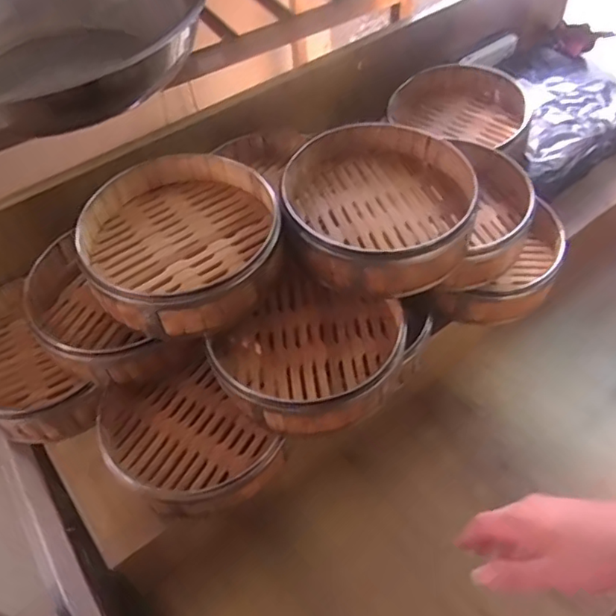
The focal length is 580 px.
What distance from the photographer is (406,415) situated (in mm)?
893

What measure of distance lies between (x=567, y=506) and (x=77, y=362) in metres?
0.48

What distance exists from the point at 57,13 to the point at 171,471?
74.5 cm

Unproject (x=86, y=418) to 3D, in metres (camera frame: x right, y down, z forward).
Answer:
(-0.260, 0.129, 0.679)

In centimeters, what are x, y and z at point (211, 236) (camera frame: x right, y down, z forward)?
(-10.8, -8.0, 64.5)

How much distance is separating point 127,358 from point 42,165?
80.2 cm

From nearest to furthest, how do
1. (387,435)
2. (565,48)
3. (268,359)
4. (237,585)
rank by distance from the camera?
1. (268,359)
2. (237,585)
3. (387,435)
4. (565,48)

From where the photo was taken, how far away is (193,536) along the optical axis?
73.7cm

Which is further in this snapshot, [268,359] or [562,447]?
[562,447]

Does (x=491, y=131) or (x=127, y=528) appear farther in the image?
(x=491, y=131)

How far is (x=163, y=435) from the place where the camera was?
0.65 m

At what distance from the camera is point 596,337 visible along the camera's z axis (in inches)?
39.27

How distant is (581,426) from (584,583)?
517 mm

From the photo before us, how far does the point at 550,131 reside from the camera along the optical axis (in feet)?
3.15

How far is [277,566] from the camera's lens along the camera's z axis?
75.0cm

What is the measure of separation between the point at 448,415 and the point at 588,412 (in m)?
0.23

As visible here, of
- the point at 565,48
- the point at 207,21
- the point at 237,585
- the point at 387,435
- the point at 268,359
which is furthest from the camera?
the point at 565,48

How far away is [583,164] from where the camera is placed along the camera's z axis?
0.96 metres

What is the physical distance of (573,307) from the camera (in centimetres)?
102.3

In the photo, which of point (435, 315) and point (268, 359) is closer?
point (268, 359)

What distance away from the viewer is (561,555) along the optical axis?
0.46 m

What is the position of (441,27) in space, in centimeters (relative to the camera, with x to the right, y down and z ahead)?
(25.9, -54.3, 111.9)

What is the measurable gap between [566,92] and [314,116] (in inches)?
18.52
